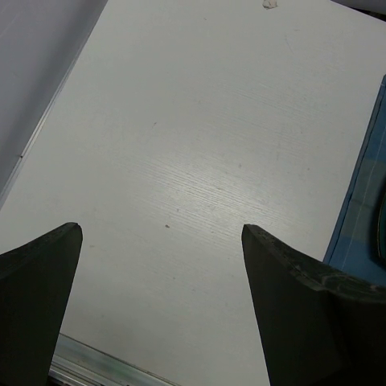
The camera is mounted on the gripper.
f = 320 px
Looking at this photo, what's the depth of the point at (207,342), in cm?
46.7
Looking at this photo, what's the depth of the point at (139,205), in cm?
49.3
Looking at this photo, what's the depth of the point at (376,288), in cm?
7.9
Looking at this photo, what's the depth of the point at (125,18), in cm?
54.8
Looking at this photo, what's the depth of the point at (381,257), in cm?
49.0
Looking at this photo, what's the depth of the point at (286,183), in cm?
52.0
